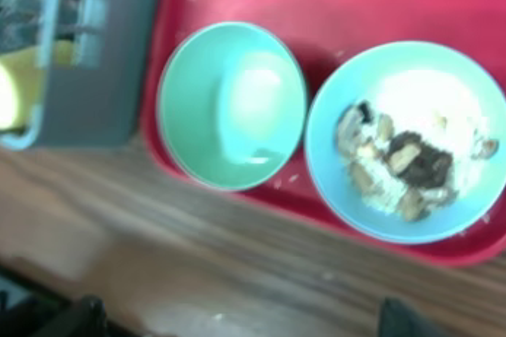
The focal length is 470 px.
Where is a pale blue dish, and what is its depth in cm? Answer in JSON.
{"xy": [353, 85], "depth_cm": 31.3}
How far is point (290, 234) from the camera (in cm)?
36.9
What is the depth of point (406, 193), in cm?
30.9
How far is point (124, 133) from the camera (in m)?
0.435
